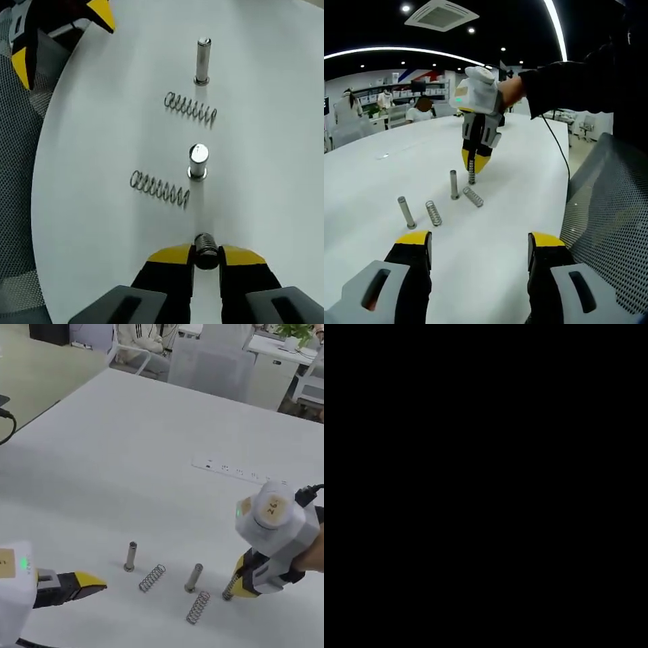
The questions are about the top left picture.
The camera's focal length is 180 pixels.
pixel <243, 225> distance to camera: 14.0 cm
point-to-point distance pixel <106, 247>–pixel <92, 257>: 2.1 cm
depth at pixel <147, 235>: 15.2 cm
the spring at <206, 258> distance to camera: 10.3 cm
pixel <106, 247> distance to camera: 15.5 cm
more remote of pixel <238, 255> and pixel <216, 214>: Pixel <216, 214>
depth reading for pixel <92, 257>: 15.5 cm
